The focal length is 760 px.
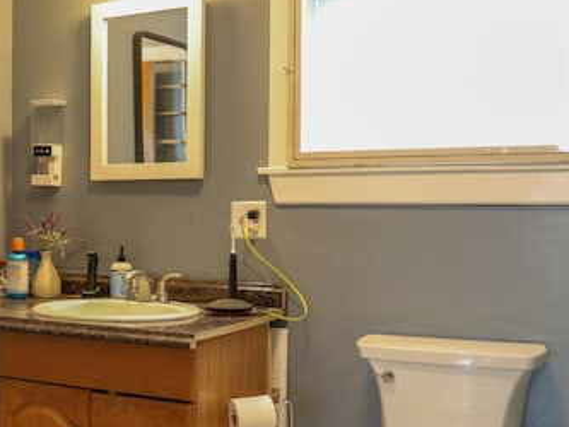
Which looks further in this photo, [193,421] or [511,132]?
[511,132]

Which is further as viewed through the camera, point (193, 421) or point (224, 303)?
point (224, 303)

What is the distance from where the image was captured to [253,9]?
238 cm

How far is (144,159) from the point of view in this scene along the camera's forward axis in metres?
2.48

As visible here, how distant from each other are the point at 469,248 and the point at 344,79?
63 centimetres

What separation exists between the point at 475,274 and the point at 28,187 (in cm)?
157

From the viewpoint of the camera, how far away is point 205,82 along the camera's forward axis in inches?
95.2

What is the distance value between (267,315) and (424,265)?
467 millimetres

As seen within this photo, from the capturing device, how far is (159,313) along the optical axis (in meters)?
2.10

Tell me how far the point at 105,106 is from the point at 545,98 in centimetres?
137

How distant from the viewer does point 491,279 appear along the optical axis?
210 cm

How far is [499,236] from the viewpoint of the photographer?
210 cm

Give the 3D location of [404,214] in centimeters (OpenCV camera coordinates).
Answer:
(33, 0, 219)

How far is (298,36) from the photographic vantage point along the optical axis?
7.57ft

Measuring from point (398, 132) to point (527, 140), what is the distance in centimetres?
35

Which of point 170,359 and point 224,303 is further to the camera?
point 224,303

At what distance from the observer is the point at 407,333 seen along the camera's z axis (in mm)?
2165

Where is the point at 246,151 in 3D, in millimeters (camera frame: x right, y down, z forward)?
(-118, -191, 2367)

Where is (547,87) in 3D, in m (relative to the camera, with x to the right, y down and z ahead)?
(0.69, -0.33, 2.12)

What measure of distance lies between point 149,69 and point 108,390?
1.11m

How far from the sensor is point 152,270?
248 centimetres
